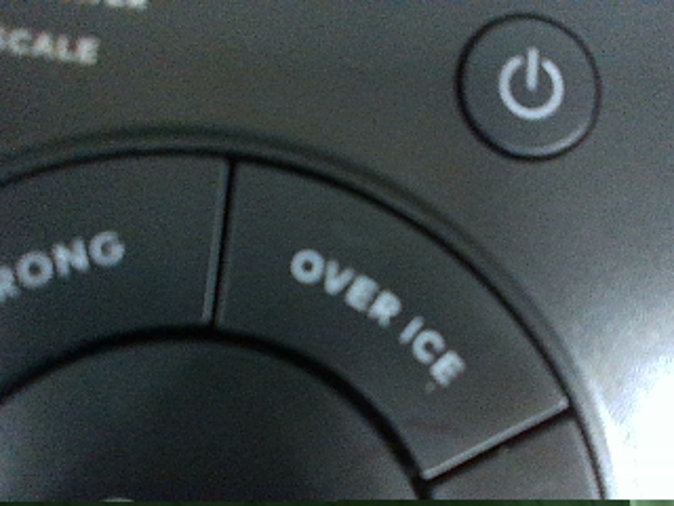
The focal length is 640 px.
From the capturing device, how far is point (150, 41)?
0.165 feet

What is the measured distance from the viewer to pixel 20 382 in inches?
1.81

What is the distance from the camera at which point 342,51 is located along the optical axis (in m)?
0.05

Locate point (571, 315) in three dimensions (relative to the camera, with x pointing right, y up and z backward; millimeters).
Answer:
(18, -5, -53)

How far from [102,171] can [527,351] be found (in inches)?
1.40

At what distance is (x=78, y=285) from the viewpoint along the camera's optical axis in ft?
0.15

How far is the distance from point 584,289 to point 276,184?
27mm

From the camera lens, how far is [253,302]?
0.160 ft

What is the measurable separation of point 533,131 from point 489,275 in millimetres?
13

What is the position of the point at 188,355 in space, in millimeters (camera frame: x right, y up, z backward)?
(-12, -8, -48)

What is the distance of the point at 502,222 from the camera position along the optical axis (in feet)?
0.17

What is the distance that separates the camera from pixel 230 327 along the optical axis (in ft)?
0.16

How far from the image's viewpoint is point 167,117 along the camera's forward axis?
0.163ft

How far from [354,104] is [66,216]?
2.4cm

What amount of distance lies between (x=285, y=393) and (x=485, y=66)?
0.03m

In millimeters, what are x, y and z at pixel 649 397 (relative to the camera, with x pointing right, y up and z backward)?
(25, -12, -54)

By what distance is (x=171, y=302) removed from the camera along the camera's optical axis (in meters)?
0.05
